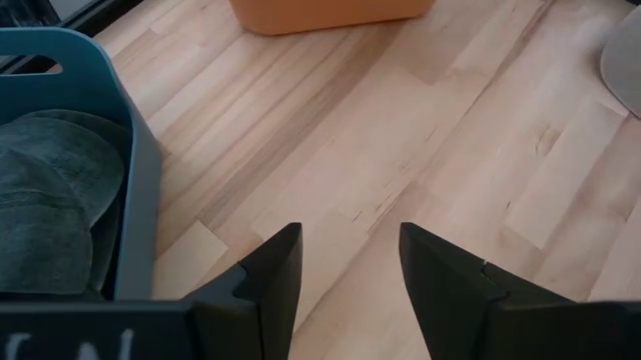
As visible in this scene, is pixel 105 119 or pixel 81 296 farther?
pixel 105 119

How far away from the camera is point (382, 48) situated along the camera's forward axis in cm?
37.8

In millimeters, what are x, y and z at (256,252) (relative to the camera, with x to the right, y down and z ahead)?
(-17, 18, 82)

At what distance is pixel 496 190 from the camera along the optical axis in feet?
1.057

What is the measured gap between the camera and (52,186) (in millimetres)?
193

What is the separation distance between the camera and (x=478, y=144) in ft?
1.112

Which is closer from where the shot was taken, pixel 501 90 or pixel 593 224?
pixel 593 224

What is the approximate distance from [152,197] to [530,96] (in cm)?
40.6

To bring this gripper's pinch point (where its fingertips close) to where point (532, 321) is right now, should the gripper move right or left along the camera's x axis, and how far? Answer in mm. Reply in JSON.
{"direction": "right", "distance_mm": 22}

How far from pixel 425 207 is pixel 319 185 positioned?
105 millimetres

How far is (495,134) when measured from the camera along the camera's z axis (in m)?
0.344

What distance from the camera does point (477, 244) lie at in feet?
0.995

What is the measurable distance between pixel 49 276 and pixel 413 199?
0.276 m

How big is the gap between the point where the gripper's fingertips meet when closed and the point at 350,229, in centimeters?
19.9

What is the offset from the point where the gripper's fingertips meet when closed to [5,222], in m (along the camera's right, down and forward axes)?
(-0.167, 0.000, 0.049)

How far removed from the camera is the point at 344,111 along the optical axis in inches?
13.71

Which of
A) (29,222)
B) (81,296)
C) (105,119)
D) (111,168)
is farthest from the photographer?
(105,119)

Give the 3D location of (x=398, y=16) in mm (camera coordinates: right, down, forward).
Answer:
(88, -197, 380)

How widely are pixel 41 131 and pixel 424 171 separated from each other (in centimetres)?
33.3

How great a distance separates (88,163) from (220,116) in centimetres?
13.3

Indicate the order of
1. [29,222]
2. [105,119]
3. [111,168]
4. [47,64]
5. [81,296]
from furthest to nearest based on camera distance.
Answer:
[47,64], [105,119], [111,168], [81,296], [29,222]

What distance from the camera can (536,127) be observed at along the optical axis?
0.348m

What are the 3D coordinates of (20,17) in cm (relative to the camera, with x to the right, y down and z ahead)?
(-34.3, -18.8, 36.5)

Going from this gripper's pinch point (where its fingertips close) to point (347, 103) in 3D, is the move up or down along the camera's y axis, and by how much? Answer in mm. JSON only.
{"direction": "up", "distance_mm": 106}

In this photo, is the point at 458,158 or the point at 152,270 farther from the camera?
the point at 458,158

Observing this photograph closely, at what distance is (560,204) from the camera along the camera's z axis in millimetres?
319

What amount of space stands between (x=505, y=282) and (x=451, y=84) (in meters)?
0.343
